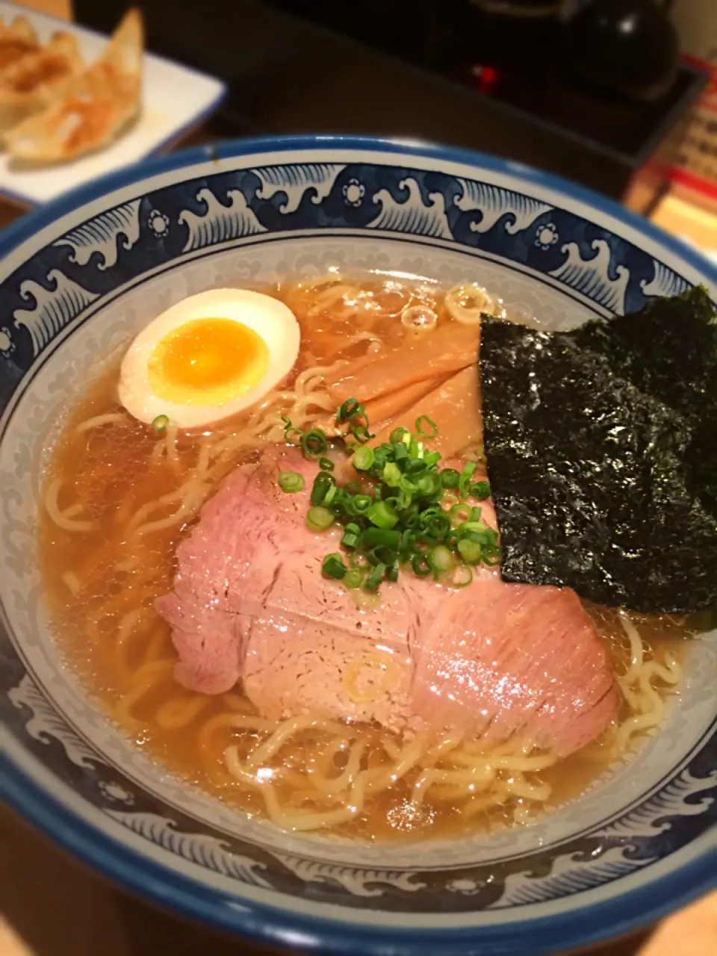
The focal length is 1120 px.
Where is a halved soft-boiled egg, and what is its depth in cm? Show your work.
Location: (209, 358)
Edge pixels: (119, 398), (296, 317)
Size in pixels = √((296 − 119)² + (398 − 317)²) = 195 px
Actual size ≈ 5.5 cm
Distance = focal length × actual size / size in pixels = 1120 × 5.5 / 195 = 31.6 cm
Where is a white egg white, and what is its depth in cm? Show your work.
Location: (209, 308)
Edge pixels: (119, 398), (292, 314)
Size in pixels = √((292 − 119)² + (398 − 314)²) = 192 px
Actual size ≈ 5.5 cm
Distance = focal length × actual size / size in pixels = 1120 × 5.5 / 192 = 32.1 cm
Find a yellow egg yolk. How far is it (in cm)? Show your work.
Location: (208, 362)
Edge pixels: (149, 374), (268, 350)
Size in pixels = √((268 − 149)² + (374 − 350)²) = 121 px
Actual size ≈ 3.4 cm
Distance = focal length × actual size / size in pixels = 1120 × 3.4 / 121 = 31.5 cm
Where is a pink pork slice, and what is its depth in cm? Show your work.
Location: (375, 644)
Edge pixels: (180, 572), (615, 702)
Size in pixels = √((615 − 180)² + (702 − 572)²) = 454 px
Actual size ≈ 10.9 cm
Distance = focal length × actual size / size in pixels = 1120 × 10.9 / 454 = 26.9 cm
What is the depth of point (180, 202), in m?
0.31
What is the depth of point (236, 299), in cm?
32.9
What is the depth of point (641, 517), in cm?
28.5
